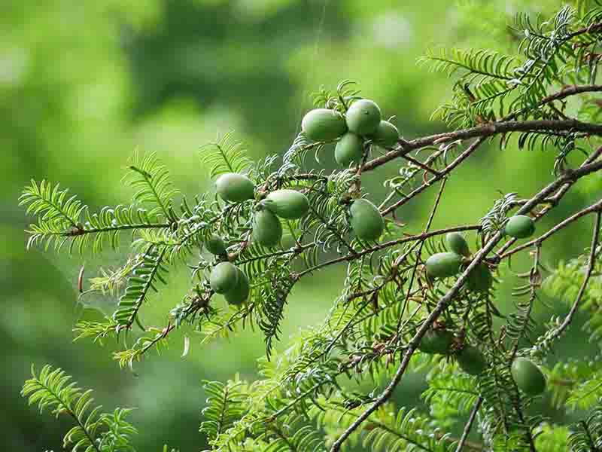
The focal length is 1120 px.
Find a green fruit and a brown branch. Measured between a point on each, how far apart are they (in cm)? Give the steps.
Green fruit: at (323, 125), depth ≈ 67.1 cm
Brown branch: at (390, 244), depth ≈ 72.4 cm
Offset in the image plane ≈ 8.5 cm
Depth offset = 72.4 − 67.1 = 5.3 cm
Total distance = √(offset in the image plane² + depth offset²) = √(8.5² + 5.3²) = 10.0 cm
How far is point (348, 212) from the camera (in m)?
0.670
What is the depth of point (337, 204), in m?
0.677
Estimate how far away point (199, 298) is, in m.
0.678
